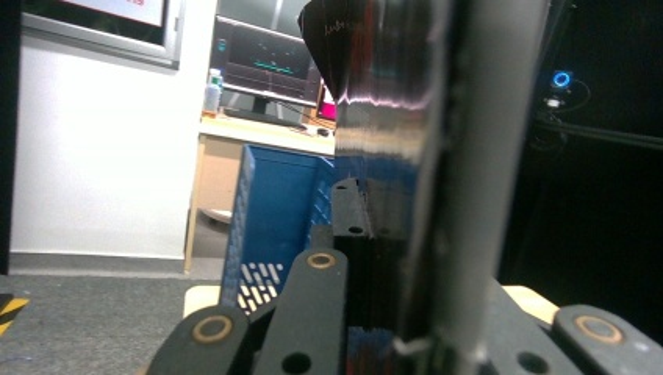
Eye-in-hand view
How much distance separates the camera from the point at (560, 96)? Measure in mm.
1584 mm
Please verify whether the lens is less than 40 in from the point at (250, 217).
yes
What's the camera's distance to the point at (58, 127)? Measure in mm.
1250 mm
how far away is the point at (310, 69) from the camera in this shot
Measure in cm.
187.0 cm
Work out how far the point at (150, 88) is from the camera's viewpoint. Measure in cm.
130.9 cm
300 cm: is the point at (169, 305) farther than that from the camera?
no
